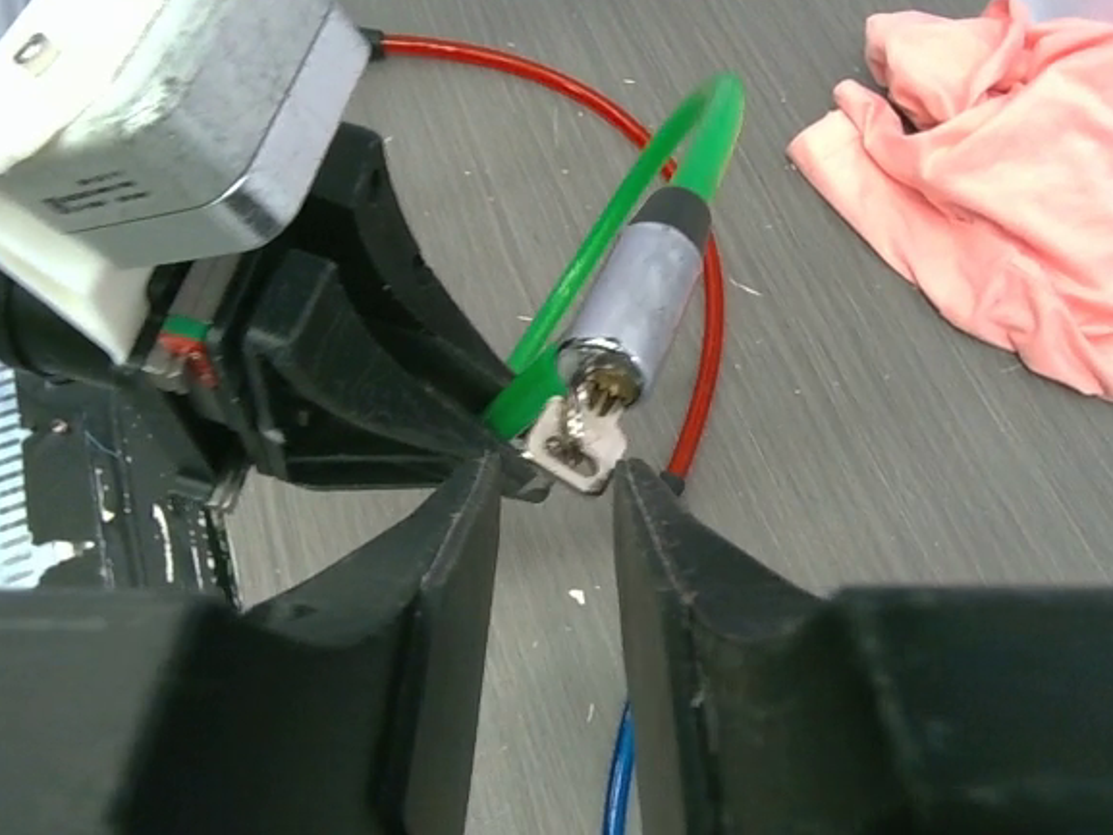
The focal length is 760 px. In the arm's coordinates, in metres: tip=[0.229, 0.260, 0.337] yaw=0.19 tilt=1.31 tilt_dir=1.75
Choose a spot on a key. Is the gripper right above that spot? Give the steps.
Key: at (587, 448)
Where the gripper would land: (555, 471)
Gap right in the image ~ 0.006 m
Gap up in the image ~ 0.004 m
Image right, in the arm's axes = (cos(yaw), sin(yaw)) = (cos(0.19), sin(0.19)) = (0.982, 0.189)
Image up, in the arm's axes = (-sin(yaw), cos(yaw)) = (-0.189, 0.982)
Move = gap right * image right + gap up * image up = 0.006 * (0.982, 0.189) + 0.004 * (-0.189, 0.982) = (0.005, 0.005) m
Goal = tip + move = (0.229, 0.260) + (0.005, 0.005) = (0.234, 0.265) m
Length of the move = sqrt(0.005**2 + 0.005**2) = 0.007 m
Lined up (within 0.02 m)? 0.007 < 0.02, so yes
